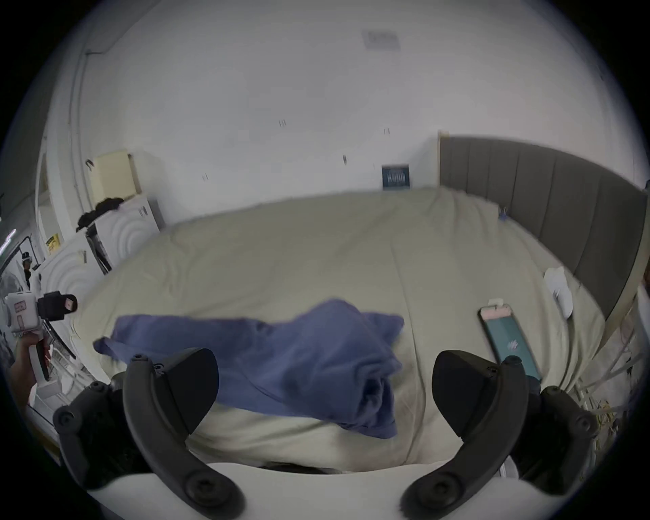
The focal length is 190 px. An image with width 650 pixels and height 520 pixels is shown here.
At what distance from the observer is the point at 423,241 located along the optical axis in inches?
18.06

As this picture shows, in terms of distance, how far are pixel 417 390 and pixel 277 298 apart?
29.3 cm

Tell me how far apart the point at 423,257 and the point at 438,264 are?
43 millimetres

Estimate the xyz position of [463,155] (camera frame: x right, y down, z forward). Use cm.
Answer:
(65.0, -49.0, 65.7)

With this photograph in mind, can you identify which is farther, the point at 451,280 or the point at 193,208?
the point at 193,208

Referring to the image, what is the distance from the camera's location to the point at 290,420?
0.18 meters

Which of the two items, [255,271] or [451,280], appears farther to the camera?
[255,271]

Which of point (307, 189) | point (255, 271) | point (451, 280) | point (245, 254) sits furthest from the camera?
point (307, 189)

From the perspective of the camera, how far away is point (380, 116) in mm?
889

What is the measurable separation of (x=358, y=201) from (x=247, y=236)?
0.48 m

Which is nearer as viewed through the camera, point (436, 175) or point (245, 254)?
point (245, 254)

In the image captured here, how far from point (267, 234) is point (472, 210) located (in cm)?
73.3

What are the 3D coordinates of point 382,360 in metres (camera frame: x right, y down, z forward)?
(0.067, 0.117, 0.199)

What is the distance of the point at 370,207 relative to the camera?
2.349 ft

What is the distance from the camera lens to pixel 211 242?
2.204ft

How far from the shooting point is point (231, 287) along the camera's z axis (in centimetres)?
41.2

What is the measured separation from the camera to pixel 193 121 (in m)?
0.89

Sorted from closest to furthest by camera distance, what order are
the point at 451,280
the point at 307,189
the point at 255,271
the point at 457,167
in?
the point at 451,280 < the point at 255,271 < the point at 457,167 < the point at 307,189

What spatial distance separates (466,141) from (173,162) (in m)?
1.88

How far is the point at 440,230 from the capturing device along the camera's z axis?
490 millimetres

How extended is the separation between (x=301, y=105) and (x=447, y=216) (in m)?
0.99

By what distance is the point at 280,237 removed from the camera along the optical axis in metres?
0.60

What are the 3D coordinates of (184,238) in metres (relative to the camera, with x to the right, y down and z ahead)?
(-0.695, -0.110, 0.785)
